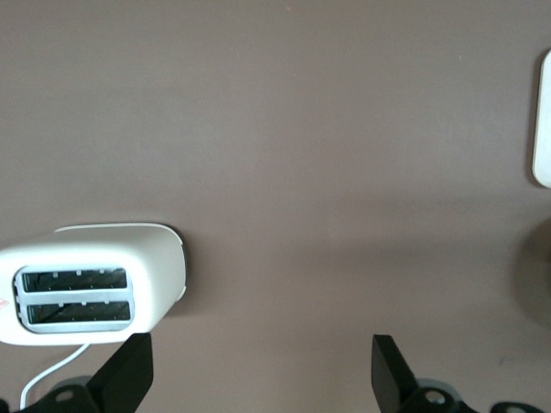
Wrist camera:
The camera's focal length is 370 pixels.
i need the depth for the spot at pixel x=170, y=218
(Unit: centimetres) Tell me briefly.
Depth: 60.6 cm.
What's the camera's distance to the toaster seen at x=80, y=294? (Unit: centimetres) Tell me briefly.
Roughly 47.5 cm.
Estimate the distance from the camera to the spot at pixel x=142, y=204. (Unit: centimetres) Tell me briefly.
Close to 60.5 cm.
